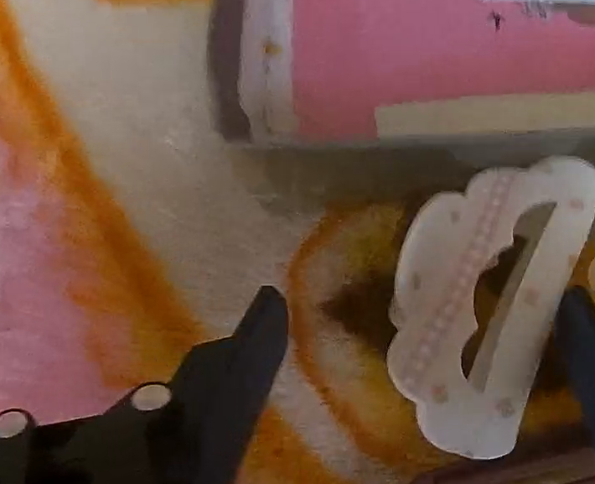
Question: In this photo, does pixel 353,226 lie less than 84 mm from the point the shot was taken from? True or false?
Answer: false

Question: Tell me the distance from the viewpoint to pixel 266,21. Give it in millimeters. Just the number.
Answer: 169

Question: Find the depth of pixel 374,342. Give it in millimeters. Just the number.
Answer: 131

Question: Please report the distance between the lens and pixel 18,142. Give it in millimeters. Just the number.
Answer: 171

